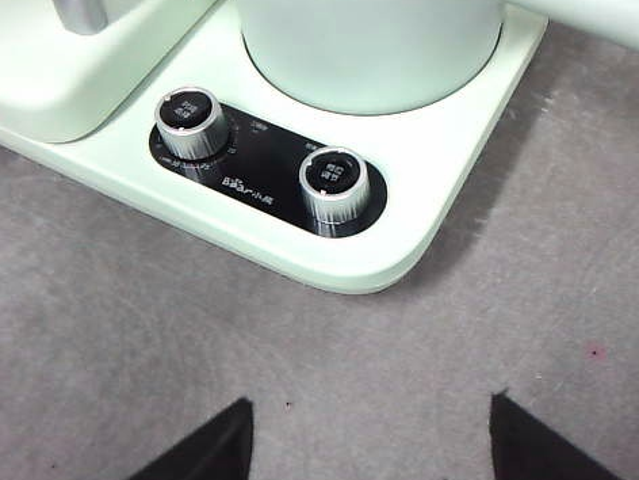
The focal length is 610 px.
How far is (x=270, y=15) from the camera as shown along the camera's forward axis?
30.4 centimetres

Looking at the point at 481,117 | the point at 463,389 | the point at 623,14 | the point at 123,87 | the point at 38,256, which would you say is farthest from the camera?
the point at 38,256

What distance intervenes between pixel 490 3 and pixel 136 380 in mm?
264

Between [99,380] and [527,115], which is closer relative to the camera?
[99,380]

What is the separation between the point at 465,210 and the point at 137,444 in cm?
22.1

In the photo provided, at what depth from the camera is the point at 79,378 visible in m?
0.333

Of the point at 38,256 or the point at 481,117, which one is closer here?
the point at 481,117

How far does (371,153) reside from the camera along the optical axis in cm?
32.1

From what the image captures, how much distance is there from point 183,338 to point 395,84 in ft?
0.580

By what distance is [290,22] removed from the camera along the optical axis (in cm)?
29.8

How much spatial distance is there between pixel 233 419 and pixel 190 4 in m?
0.314

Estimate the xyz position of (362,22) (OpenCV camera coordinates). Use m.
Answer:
(0.020, -0.099, 0.283)

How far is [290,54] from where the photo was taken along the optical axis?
318mm

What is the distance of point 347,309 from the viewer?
1.104 ft

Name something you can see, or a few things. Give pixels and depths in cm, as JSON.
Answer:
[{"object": "grey tabletop", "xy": [600, 354], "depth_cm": 30.7}]

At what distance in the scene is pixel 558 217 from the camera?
353 mm

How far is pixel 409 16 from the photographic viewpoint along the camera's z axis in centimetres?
28.2

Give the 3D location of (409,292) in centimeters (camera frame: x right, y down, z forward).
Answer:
(5.1, 2.9, 33.9)
